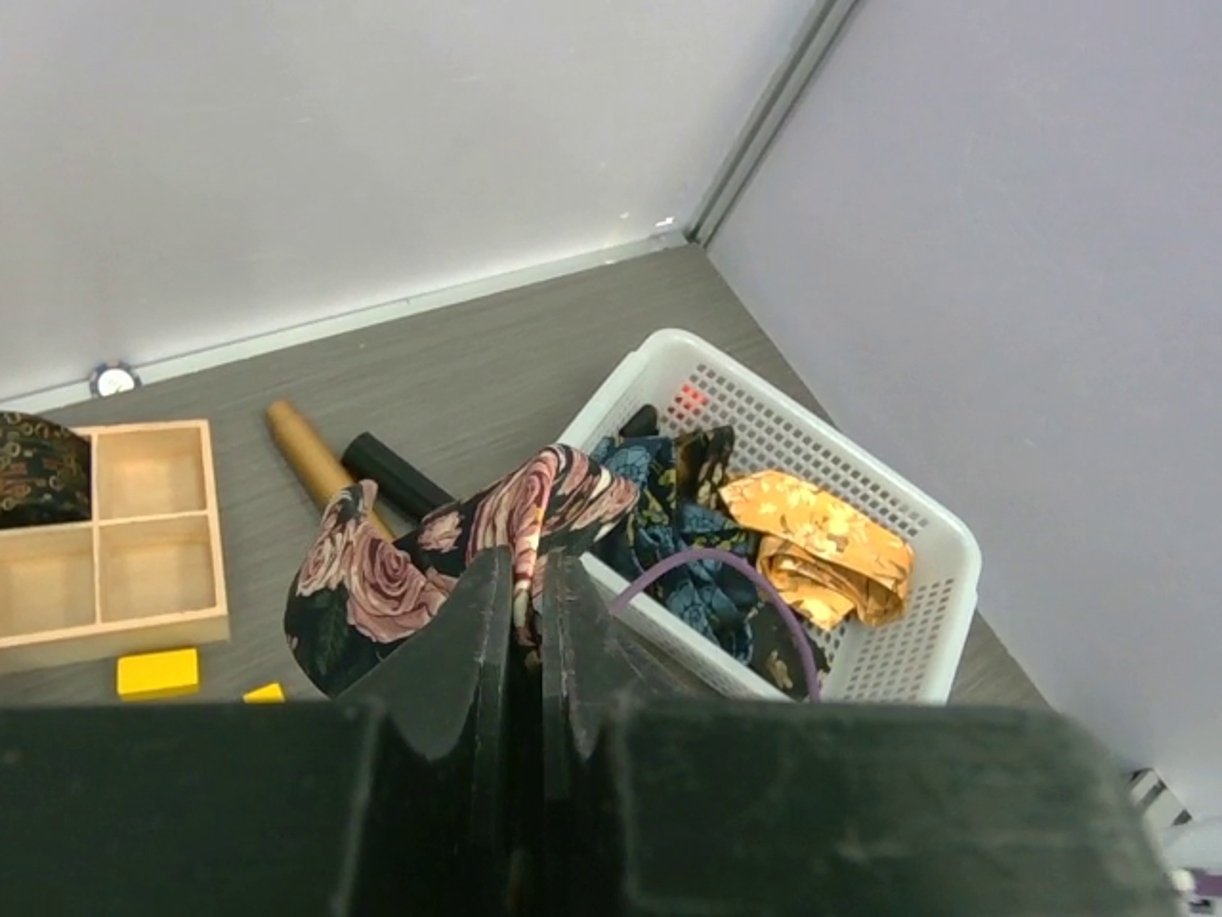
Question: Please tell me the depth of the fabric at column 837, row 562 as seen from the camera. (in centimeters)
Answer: 71.2

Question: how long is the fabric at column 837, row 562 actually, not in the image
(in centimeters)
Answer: 18.6

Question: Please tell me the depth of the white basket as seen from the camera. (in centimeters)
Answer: 68.2

